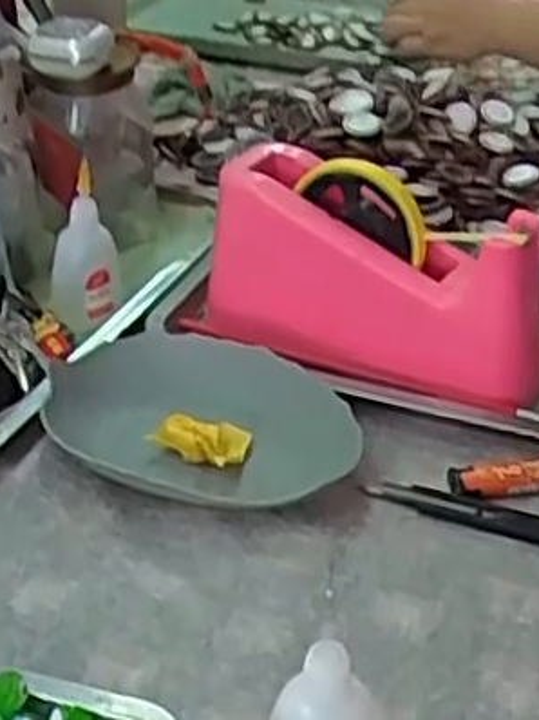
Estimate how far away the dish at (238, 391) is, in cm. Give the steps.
Edges: (49, 394), (364, 448)
Physical span ≈ 16.5 cm
Apparent span = √((364 - 49)² + (448 - 394)²) = 320 px
Focal length ≈ 1120 px
Depth = focal length · physical span / apparent span = 1120 · 16.5 / 320 = 57.8 cm
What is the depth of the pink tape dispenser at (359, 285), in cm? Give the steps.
Edges: (213, 236), (538, 328)
Physical span ≈ 19.1 cm
Apparent span = √((538 - 213)² + (328 - 236)²) = 338 px
Depth = focal length · physical span / apparent span = 1120 · 19.1 / 338 = 63.3 cm
